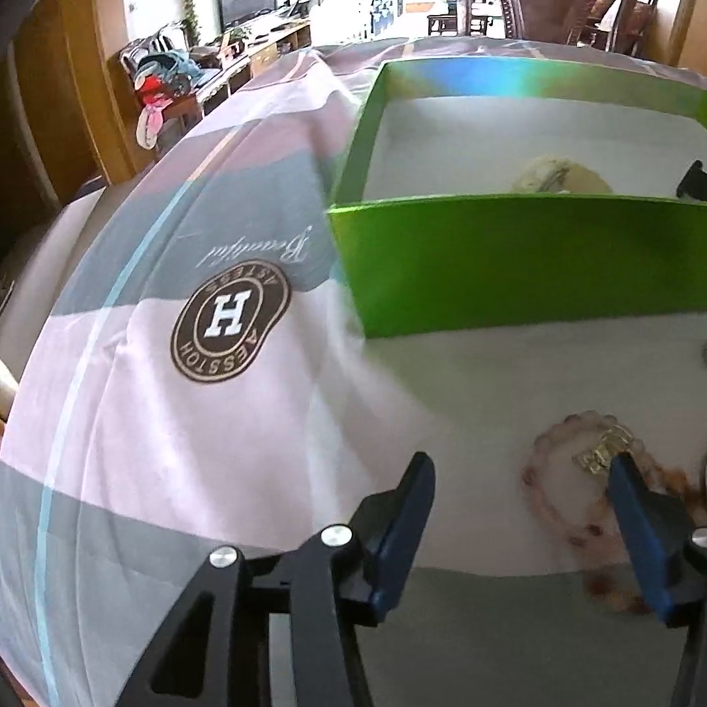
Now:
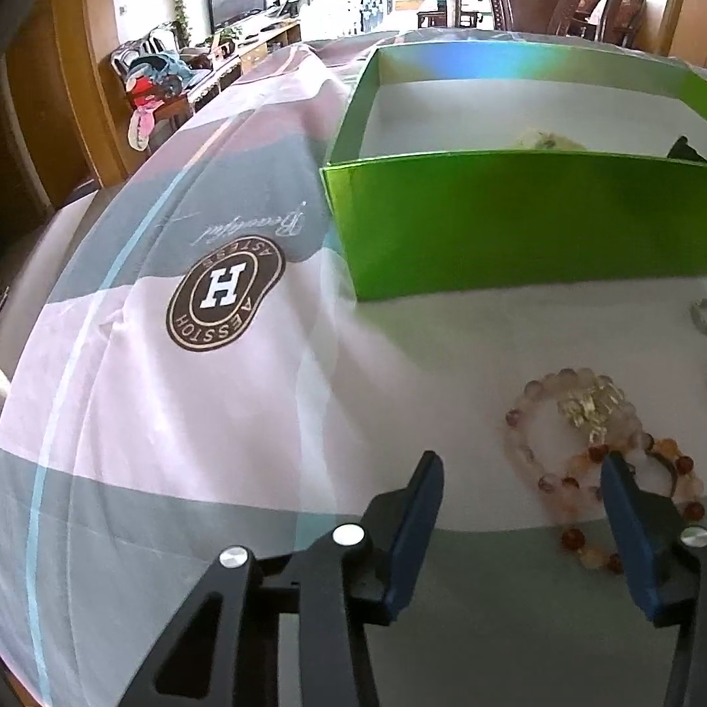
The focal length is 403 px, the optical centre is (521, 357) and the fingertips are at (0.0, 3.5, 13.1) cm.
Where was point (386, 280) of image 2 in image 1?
[394, 317]
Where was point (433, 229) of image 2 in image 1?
[444, 271]
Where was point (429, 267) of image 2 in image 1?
[438, 305]
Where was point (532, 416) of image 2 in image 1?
[547, 466]
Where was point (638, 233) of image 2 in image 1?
[652, 273]
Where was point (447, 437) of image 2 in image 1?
[460, 483]
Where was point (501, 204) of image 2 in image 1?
[514, 248]
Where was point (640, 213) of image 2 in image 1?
[656, 255]
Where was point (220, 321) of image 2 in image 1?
[225, 352]
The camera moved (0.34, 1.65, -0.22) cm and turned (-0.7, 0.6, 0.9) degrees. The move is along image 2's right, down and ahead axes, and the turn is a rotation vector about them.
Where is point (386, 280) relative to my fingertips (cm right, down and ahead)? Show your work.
In image 1: (394, 317)
Lens distortion: too large to triangulate
Estimated depth ≈ 16.8 cm
Right of the camera ≈ -5.9 cm
Down from the camera ≈ -3.4 cm
From the fingertips = (right, down, depth) - fingertips = (-5.9, -3.4, 16.8) - (0.0, 3.5, 13.1) = (-5.9, -6.9, 3.7) cm
Is that point where the fingertips would close? no
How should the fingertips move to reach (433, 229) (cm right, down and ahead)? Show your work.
In image 1: (444, 271)
Lens distortion: too large to triangulate
Estimated depth ≈ 15.1 cm
Right of the camera ≈ -3.4 cm
Down from the camera ≈ -5.0 cm
From the fingertips = (right, down, depth) - fingertips = (-3.4, -5.0, 15.1) - (0.0, 3.5, 13.1) = (-3.4, -8.5, 2.0) cm
Is that point where the fingertips would close? no
